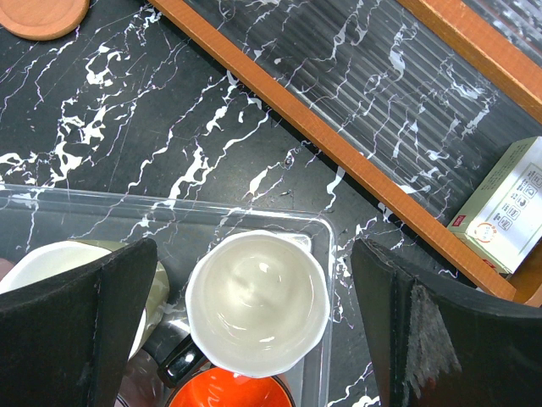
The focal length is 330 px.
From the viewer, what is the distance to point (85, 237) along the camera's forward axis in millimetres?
297

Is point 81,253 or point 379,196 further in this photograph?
point 379,196

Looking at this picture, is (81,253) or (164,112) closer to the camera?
(81,253)

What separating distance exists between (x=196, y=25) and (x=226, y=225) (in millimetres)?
183

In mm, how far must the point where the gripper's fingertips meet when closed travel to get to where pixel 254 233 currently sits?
46

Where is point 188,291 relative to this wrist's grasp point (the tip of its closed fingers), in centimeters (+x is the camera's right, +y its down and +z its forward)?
(-3.9, 3.1, 4.0)

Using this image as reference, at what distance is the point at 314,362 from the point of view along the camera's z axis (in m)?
0.295

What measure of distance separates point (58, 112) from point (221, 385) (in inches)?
11.01

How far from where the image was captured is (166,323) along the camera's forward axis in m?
0.293

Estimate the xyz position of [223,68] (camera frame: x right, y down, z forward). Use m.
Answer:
(-0.046, -0.134, 0.322)

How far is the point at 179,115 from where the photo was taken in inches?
12.37

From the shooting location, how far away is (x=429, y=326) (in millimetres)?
81

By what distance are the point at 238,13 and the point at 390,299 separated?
322 millimetres

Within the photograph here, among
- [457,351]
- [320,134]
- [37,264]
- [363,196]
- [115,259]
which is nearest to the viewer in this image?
[457,351]

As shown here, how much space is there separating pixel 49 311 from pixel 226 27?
0.321m

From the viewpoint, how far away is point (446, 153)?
0.329 metres

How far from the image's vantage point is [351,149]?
0.976 feet

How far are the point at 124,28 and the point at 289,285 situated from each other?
0.289 m

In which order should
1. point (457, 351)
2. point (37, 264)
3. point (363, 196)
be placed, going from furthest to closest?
point (363, 196) → point (37, 264) → point (457, 351)

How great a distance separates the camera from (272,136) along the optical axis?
0.319 metres

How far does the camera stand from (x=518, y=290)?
294 mm

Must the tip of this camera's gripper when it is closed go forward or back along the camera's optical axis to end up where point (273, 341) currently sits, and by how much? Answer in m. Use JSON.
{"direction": "forward", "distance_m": 0.055}

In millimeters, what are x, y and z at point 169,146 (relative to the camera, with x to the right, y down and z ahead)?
(-95, -56, 311)

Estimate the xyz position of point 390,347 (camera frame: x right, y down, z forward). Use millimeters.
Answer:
(38, 44, 105)

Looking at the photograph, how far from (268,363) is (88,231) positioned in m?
0.206

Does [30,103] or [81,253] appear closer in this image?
[81,253]

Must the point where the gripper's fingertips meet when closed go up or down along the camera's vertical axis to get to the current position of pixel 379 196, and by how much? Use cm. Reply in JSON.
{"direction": "up", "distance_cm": 2.6}
